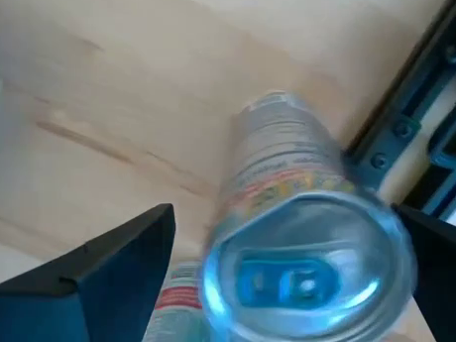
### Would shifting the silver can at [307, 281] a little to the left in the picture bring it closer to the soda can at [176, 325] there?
yes

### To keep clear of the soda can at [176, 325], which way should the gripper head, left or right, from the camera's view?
right

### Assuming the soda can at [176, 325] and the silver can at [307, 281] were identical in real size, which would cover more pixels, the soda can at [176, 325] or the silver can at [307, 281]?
the silver can

